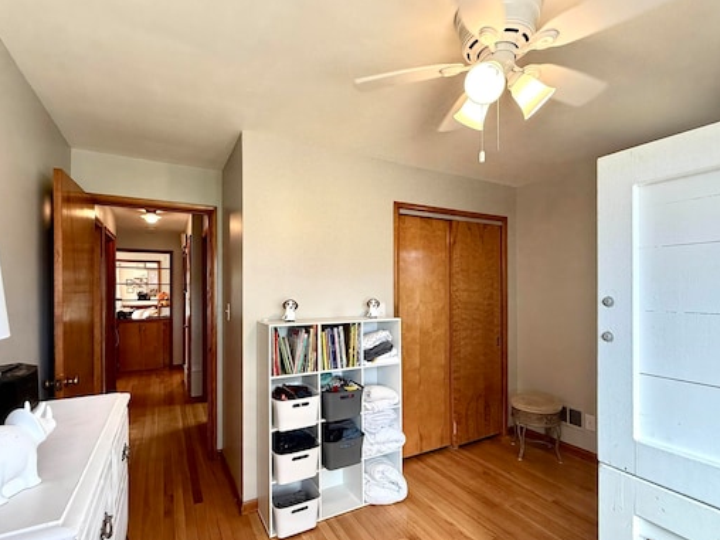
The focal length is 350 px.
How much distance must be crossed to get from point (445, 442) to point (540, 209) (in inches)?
90.5

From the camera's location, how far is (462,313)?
3166mm

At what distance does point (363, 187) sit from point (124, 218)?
445cm

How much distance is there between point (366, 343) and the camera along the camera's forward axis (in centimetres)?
245

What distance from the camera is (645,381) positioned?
877 mm

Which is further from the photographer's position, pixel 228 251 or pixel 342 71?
pixel 228 251

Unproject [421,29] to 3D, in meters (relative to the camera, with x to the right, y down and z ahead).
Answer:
(0.24, -0.90, 1.39)

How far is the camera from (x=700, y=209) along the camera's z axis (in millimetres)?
805

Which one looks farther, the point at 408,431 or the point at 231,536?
the point at 408,431

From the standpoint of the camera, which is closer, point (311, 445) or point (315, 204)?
point (311, 445)

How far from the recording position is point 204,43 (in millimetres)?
1528

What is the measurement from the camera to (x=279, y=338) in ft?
7.04

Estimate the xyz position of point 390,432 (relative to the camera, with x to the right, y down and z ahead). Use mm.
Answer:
(215, 1128, 2372)

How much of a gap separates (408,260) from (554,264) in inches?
53.6

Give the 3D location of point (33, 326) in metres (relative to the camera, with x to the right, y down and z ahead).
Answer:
(-1.64, 0.29, 1.83)

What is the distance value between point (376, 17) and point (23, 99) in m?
1.67

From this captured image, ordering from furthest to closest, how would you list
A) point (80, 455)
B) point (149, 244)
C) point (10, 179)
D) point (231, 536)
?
1. point (149, 244)
2. point (231, 536)
3. point (10, 179)
4. point (80, 455)

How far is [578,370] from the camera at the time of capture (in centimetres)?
286

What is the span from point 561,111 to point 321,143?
4.88 ft

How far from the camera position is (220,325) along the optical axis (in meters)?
3.05

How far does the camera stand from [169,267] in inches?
262

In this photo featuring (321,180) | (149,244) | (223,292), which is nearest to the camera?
(321,180)

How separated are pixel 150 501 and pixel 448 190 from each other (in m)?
3.21
